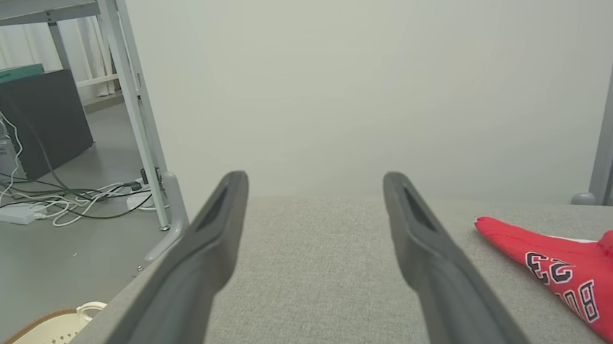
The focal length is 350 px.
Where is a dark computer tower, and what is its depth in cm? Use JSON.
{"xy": [38, 102], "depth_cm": 157.7}
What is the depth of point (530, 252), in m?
0.298
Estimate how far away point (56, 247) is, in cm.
104.3
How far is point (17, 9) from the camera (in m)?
1.055
